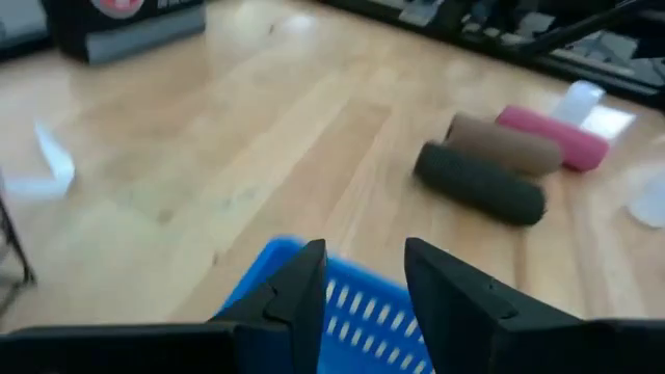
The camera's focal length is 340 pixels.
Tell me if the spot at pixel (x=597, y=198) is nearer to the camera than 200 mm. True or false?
false

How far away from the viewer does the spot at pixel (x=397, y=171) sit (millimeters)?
I'd estimate 321 mm.

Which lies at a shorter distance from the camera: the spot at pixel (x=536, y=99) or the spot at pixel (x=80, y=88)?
The spot at pixel (x=80, y=88) is closer.

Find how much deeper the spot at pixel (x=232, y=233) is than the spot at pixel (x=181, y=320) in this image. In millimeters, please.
The spot at pixel (x=232, y=233) is farther by 49 mm.

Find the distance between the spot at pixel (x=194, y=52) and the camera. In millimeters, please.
Close to 423 mm.

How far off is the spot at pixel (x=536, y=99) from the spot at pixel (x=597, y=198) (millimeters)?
It's about 229 mm.

